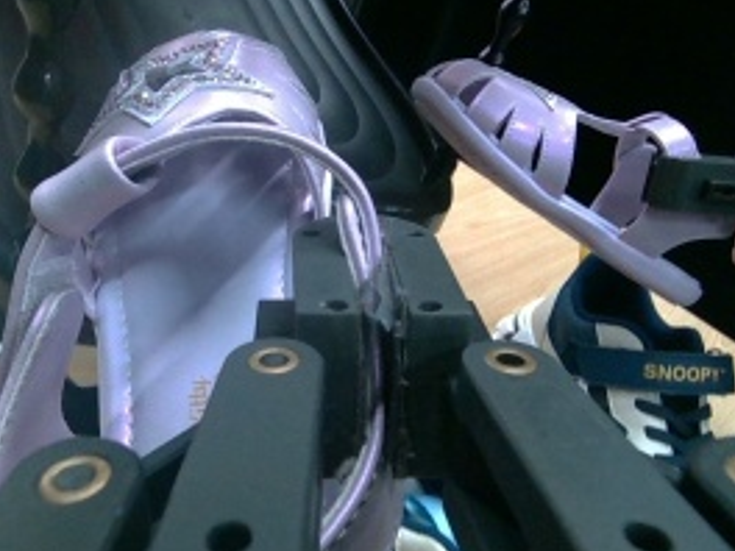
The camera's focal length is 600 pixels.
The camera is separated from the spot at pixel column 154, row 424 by 11.3 cm.
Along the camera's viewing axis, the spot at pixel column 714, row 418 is 46.3 cm out.
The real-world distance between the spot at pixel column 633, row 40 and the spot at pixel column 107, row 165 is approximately 132.2 cm.
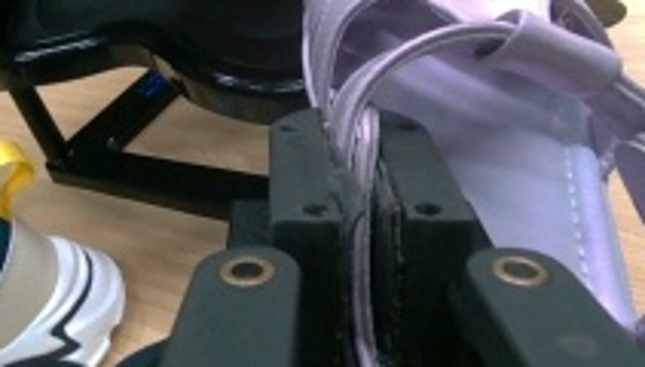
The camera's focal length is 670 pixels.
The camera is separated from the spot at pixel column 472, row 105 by 12.2 cm.
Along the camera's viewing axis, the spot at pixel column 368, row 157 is 9.6 cm out.
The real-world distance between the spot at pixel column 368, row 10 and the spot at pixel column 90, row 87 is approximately 46.5 cm.
